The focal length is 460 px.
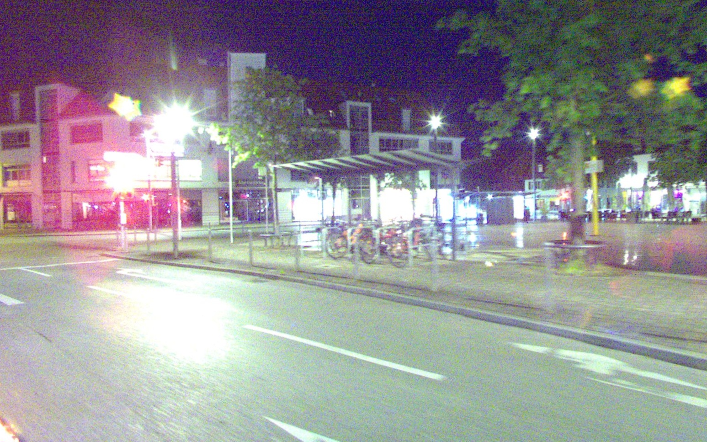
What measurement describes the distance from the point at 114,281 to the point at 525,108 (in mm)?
9708

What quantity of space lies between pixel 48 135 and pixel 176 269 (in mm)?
42329

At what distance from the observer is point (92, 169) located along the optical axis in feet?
139

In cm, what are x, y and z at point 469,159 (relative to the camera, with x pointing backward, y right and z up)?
(-1123, 289, 149)

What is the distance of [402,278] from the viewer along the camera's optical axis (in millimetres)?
8860

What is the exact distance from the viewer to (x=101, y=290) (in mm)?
9564

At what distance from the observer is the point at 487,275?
28.4 feet

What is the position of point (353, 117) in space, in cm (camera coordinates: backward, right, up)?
(-5770, 9, 1284)

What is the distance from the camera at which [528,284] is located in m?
7.56

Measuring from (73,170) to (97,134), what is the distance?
452cm

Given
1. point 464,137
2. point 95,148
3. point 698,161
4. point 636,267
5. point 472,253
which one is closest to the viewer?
point 636,267

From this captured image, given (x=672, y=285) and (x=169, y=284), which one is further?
(x=169, y=284)

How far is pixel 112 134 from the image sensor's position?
41173 millimetres

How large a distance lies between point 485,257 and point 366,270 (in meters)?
3.36

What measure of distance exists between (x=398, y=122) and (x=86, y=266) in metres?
46.8

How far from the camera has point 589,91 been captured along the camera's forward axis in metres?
8.54

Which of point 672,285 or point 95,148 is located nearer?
point 672,285

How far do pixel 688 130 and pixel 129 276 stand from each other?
12.5 m

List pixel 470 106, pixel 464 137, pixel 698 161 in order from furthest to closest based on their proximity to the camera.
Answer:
1. pixel 464 137
2. pixel 698 161
3. pixel 470 106

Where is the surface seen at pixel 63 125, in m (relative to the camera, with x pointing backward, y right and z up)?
(-43.28, -27.14, 8.68)

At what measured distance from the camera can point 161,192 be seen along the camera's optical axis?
142 feet

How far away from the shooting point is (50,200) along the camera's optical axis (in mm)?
45659

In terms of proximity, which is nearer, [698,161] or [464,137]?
[698,161]
